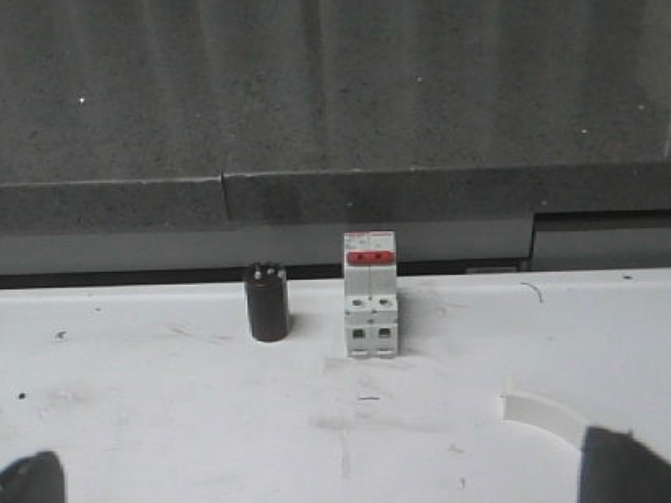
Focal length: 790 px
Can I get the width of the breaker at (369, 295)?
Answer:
3.4 cm
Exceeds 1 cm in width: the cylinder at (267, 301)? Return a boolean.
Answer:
true
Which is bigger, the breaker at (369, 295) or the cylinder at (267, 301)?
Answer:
the breaker
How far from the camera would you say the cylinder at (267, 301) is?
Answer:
54.7 cm
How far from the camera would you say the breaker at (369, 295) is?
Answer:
52.8 cm
